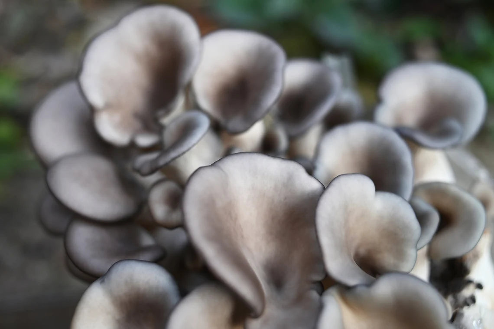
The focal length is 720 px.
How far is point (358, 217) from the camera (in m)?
0.316
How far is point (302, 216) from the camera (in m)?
0.313
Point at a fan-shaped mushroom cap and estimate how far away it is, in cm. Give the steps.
Position in the image: (258, 234)
Opposite edges: (225, 157), (300, 326)
Size in pixels = sqrt((300 - 225)^2 + (326 - 157)^2) = 185 px
Physical size: about 8.0 cm
Depth = focal length * physical size / size in pixels = 720 * 8.0 / 185 = 31.1 cm
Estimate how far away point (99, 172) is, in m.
0.390
